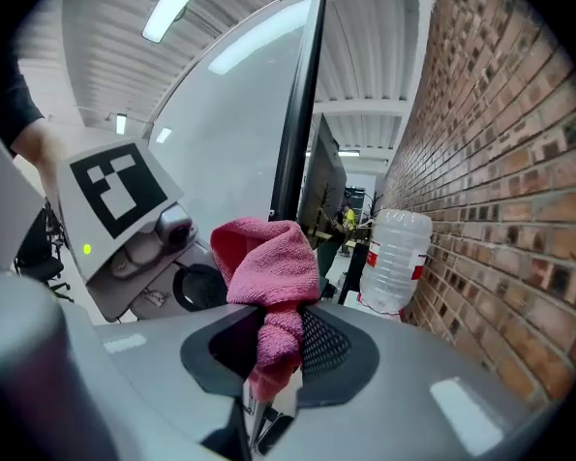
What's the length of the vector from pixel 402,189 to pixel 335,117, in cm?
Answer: About 151 centimeters.
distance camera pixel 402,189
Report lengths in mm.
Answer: It's about 1306 millimeters away.
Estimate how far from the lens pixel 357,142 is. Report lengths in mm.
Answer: Pixel 357,142 sits about 2515 millimeters away.
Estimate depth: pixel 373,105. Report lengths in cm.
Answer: Roughly 136 centimeters from the viewpoint.
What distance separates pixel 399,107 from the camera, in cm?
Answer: I'd estimate 121 centimeters.
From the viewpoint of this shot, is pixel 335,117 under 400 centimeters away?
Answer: yes
